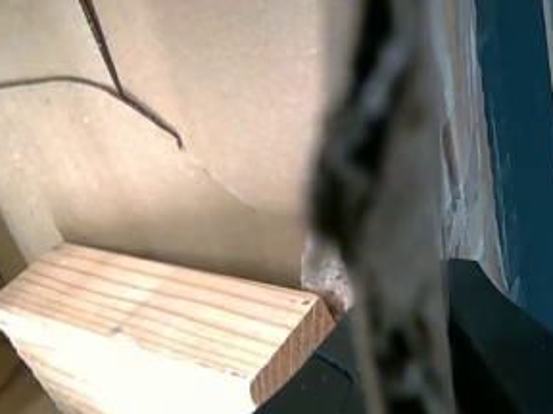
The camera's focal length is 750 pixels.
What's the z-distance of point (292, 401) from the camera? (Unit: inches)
2.6
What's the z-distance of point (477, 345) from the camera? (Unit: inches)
3.0
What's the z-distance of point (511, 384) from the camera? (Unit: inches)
2.7
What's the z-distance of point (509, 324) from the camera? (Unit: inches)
3.2
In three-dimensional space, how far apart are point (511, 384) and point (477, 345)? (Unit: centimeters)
0.9
